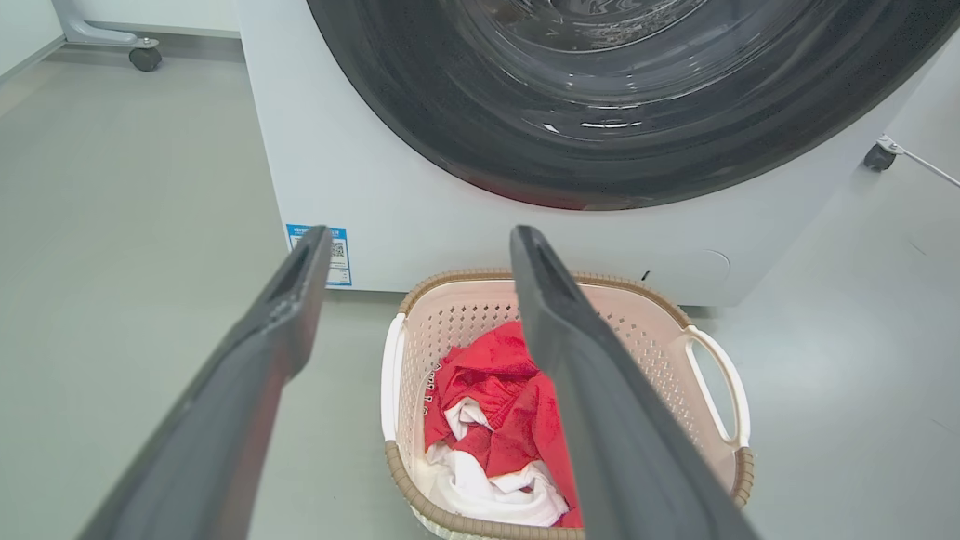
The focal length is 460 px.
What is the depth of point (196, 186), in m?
0.769
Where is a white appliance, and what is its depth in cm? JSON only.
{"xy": [637, 95], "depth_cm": 39.7}
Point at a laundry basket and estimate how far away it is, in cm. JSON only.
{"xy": [460, 304], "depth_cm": 49.5}
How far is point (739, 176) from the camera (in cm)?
42.0
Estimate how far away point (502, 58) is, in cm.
38.2
